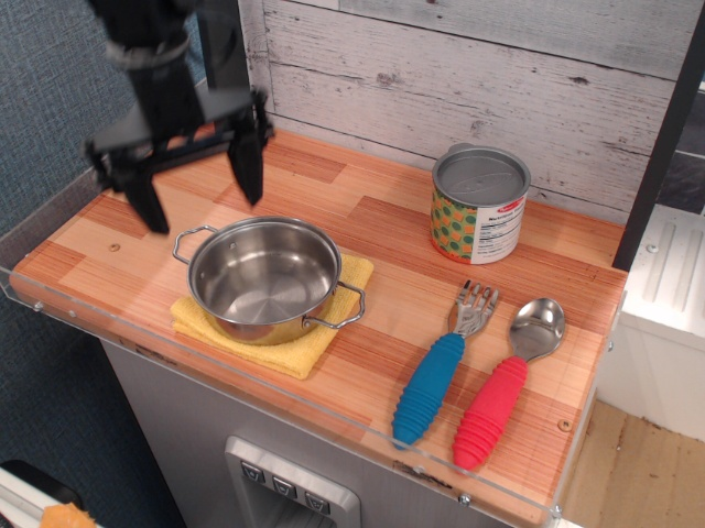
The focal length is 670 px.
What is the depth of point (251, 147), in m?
0.37
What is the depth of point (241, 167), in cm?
37.9
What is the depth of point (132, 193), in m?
0.36
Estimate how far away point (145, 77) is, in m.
0.33
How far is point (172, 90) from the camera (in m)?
0.34
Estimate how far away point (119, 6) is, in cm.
30.2
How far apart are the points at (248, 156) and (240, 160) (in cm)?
0.5
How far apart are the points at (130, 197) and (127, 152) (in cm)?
2.4
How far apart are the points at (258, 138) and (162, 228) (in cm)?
7.7
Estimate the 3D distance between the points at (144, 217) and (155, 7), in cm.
11.8
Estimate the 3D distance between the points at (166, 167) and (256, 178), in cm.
5.0
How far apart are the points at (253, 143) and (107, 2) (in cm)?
10.3
